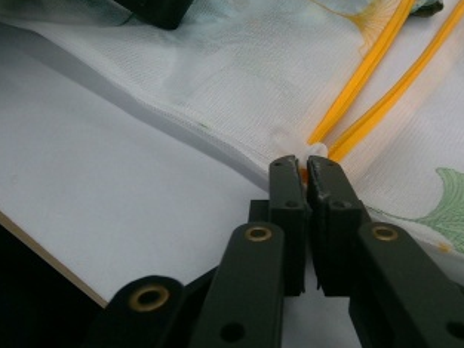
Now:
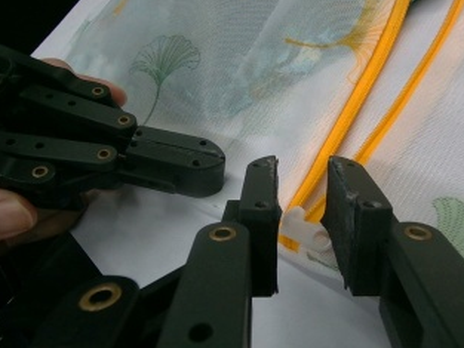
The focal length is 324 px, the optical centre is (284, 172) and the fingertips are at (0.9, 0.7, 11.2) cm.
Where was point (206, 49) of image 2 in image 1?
out of view
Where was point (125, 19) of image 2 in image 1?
out of view
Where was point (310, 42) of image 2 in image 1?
[319, 1]
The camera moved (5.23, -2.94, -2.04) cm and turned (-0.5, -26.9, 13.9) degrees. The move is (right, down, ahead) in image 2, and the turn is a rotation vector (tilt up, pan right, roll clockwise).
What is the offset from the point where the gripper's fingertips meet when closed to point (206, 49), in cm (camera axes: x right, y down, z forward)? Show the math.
Match in image 1: out of view, so can't triangulate
Depth ≈ 19.6 cm
Right of the camera = (x - centre x) × depth / focal length = (206 - 284) × 19.6 / 324 = -4.7 cm
Down from the camera = (y - centre y) × depth / focal length = (49 - 172) × 19.6 / 324 = -7.4 cm
Offset = (right, down, depth) - fingertips = (-4.7, -7.4, 19.6) - (0.9, 0.7, 11.2) = (-5.6, -8.1, 8.4) cm
Between the fingers? no
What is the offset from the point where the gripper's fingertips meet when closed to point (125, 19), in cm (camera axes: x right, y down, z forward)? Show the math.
Match in image 1: out of view, so can't triangulate
Depth ≈ 24.3 cm
Right of the camera ≈ -12.1 cm
Down from the camera ≈ -11.6 cm
Offset = (right, down, depth) - fingertips = (-12.1, -11.6, 24.3) - (0.9, 0.7, 11.2) = (-13.0, -12.3, 13.1) cm
Between the fingers? no
